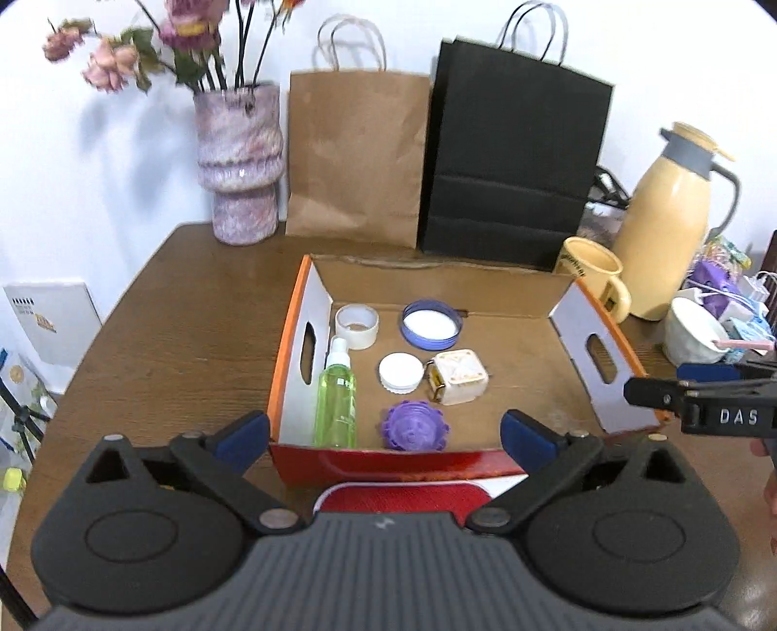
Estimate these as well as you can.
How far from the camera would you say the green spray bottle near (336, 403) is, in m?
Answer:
Roughly 0.285 meters.
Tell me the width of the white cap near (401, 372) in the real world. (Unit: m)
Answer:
Roughly 0.042 meters.
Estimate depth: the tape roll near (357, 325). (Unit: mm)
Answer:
Roughly 380 millimeters.
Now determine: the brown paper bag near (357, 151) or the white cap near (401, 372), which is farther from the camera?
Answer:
The brown paper bag.
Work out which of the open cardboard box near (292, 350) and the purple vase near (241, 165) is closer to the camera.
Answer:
The open cardboard box.
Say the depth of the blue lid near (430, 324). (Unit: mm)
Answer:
Roughly 398 millimeters.
